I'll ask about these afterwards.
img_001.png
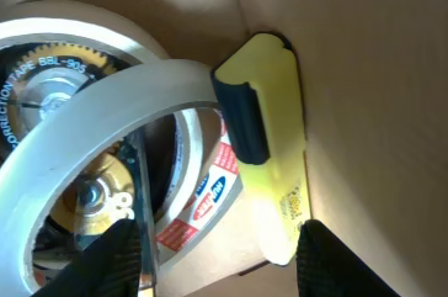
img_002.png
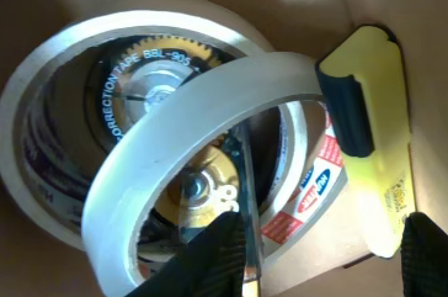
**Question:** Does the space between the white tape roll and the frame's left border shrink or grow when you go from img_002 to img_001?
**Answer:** shrink

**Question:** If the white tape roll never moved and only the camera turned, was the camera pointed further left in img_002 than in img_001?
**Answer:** yes

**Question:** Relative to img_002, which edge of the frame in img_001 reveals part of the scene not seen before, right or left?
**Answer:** right

